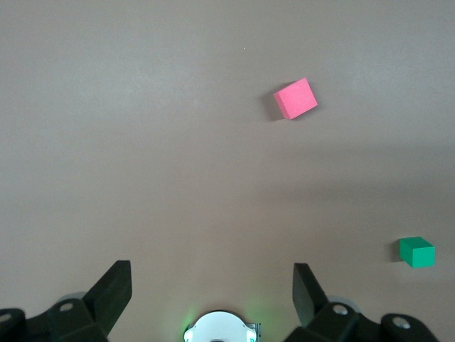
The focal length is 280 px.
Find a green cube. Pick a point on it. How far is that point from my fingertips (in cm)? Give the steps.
Where the fingertips would meet: pixel (212, 278), depth ≈ 16.4 cm
Green cube: pixel (416, 251), depth ≈ 61.4 cm
Forward = object depth - fingertip depth = 61.4 - 16.4 = 45.0 cm
Right of the fingertips ≈ 43.0 cm
Down from the fingertips ≈ 11.1 cm
Total distance = √(forward² + right² + down²) = √(45.0² + 43.0² + 11.1²) = 63.2 cm
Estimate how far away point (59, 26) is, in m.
0.57
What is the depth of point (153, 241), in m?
0.67
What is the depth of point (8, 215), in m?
0.66
